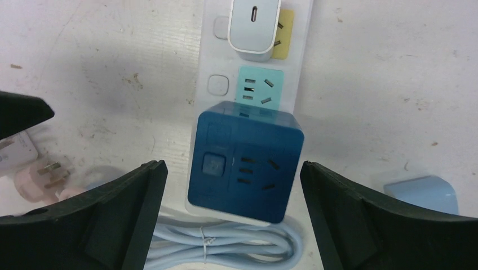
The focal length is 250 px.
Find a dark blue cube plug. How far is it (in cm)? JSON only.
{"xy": [245, 169], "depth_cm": 13.6}
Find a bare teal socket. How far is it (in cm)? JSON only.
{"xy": [259, 90], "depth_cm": 18.6}
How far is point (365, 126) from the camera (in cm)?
21.0
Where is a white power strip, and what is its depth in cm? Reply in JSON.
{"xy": [217, 56], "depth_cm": 19.1}
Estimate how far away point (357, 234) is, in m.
0.081
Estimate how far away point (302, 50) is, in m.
0.180
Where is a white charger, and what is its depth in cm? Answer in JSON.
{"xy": [253, 25], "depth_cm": 13.7}
